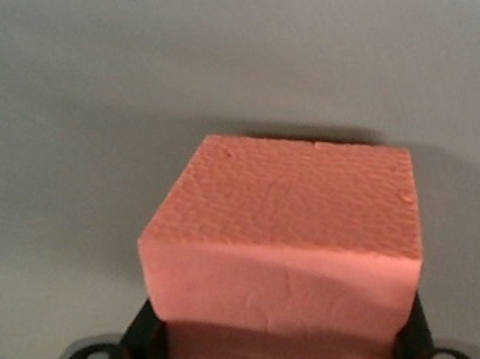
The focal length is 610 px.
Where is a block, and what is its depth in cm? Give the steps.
Position in the image: (280, 250)
Opposite edges: (152, 302), (411, 302)
Size in the image = 411 - 152 = 259 px
Actual size ~ 5.5 cm
Distance = focal length * actual size / size in the image = 610 * 5.5 / 259 = 13.0 cm
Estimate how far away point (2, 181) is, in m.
0.200
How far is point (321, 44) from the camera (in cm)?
17.7
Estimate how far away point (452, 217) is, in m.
0.189
